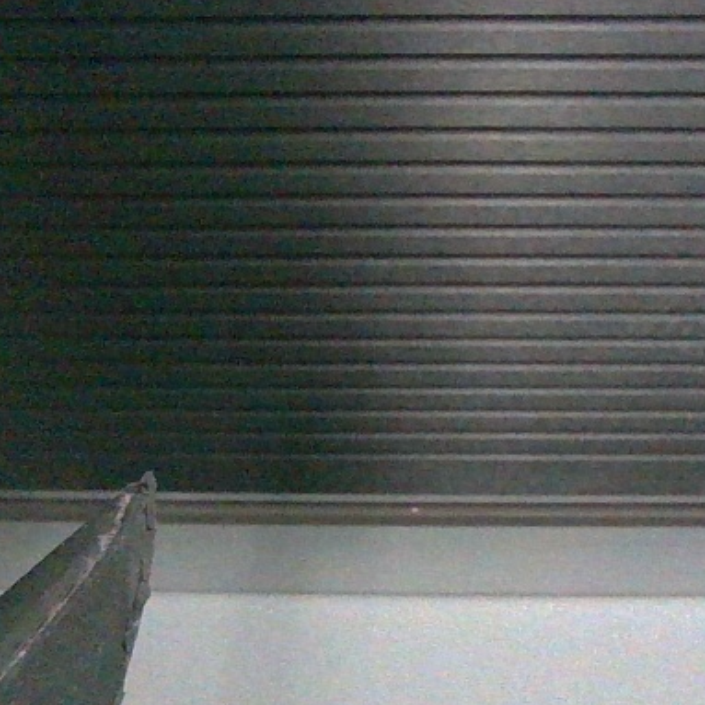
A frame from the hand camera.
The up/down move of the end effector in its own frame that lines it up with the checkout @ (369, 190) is 9.1 centimetres down.
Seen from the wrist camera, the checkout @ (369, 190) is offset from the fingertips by 2.4 centimetres left.
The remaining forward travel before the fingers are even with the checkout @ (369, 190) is 38.7 centimetres.
